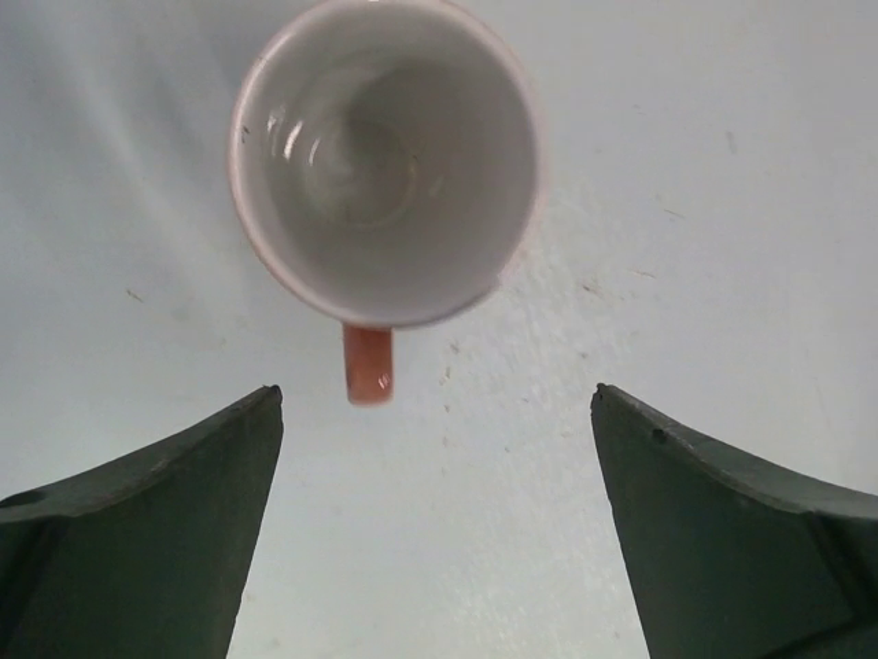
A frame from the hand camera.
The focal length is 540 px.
Prompt: Estimate the left/right move needed to align the gripper with the mug at (386, 157).
Response: 0.7 in left

Prompt: Could you estimate how far the mug at (386, 157) is from the camera?
Response: about 7.5 in

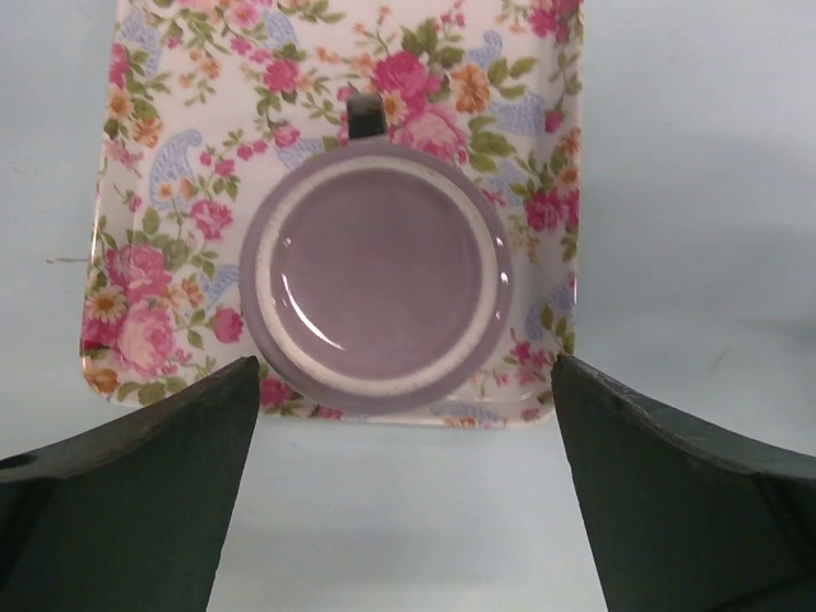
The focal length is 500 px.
Prompt: Estimate the left/right move needed to align the gripper with the floral tray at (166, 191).
Response: 4.4 in left

Prompt: Could you estimate how far the floral tray is from the camera?
Response: about 9.0 in

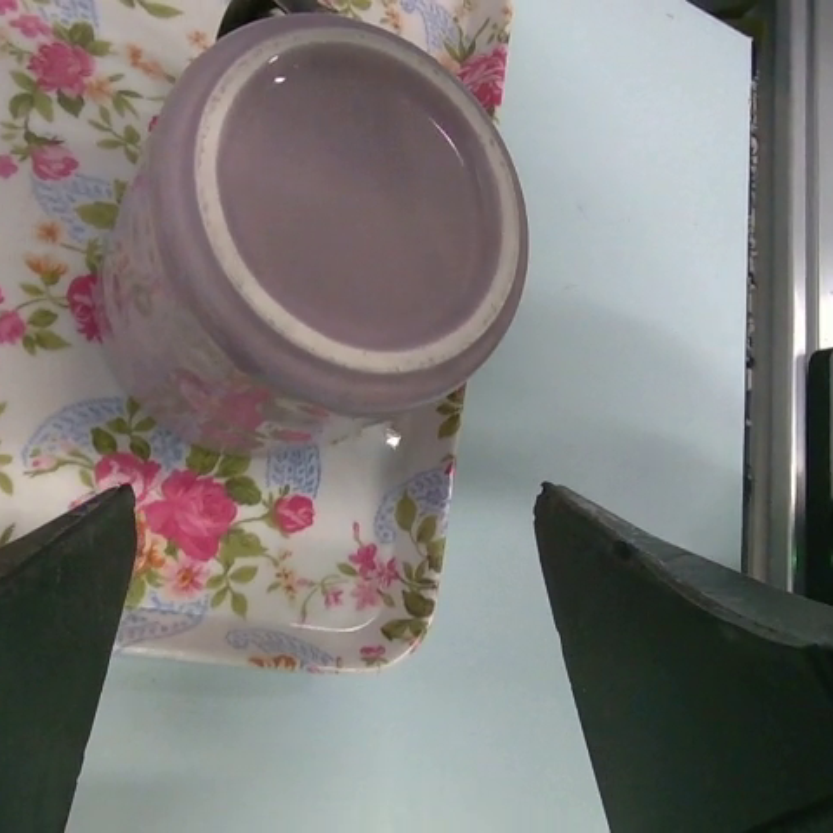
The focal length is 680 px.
Prompt: Estimate the left/right move needed to align the gripper with the metal frame rail at (807, 261).
Response: 9.0 in right

Prompt: Could you estimate how far the metal frame rail at (807, 261) is from the camera?
Response: about 12.9 in

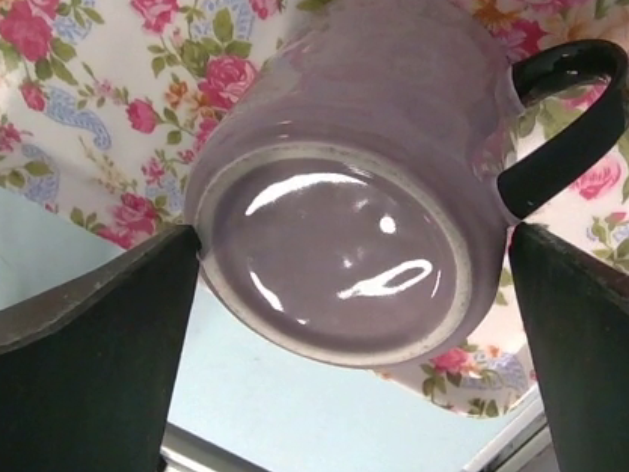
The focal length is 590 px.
Prompt: Could you estimate how far the lilac mug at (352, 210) is from the camera?
Response: about 5.2 in

